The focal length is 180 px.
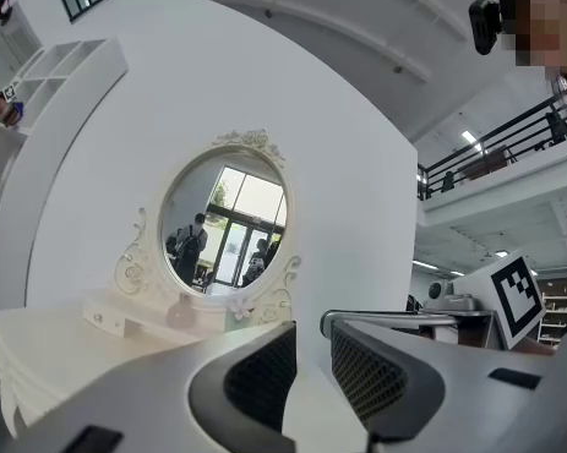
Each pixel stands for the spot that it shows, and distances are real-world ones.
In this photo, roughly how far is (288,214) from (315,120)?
1.637 feet

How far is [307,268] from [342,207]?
11.60 inches

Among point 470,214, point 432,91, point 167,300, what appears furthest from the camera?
point 432,91

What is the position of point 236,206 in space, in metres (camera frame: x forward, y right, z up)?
(0.713, -0.180, 0.077)

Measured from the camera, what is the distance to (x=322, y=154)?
77.4cm

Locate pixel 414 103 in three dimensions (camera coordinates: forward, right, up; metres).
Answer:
(3.080, 2.854, 2.880)

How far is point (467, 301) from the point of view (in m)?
0.094

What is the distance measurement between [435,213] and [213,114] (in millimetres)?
3457

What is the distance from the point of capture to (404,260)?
765 millimetres

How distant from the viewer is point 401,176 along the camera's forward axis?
0.865 meters

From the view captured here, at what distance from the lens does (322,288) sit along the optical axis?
2.155 ft

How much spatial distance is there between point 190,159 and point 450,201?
10.909ft

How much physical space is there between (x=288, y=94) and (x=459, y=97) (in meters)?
4.498

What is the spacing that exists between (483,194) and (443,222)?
81.5cm

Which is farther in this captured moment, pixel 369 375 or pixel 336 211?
pixel 336 211

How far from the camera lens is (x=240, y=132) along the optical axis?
0.704m

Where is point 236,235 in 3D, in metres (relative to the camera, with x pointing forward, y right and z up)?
(0.694, -0.174, -0.034)

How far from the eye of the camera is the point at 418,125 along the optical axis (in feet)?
11.117

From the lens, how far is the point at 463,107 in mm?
2416

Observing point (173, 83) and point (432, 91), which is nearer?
point (173, 83)

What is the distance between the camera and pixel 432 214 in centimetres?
259.7

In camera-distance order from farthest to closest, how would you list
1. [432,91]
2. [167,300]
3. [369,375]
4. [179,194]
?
[432,91] → [179,194] → [167,300] → [369,375]
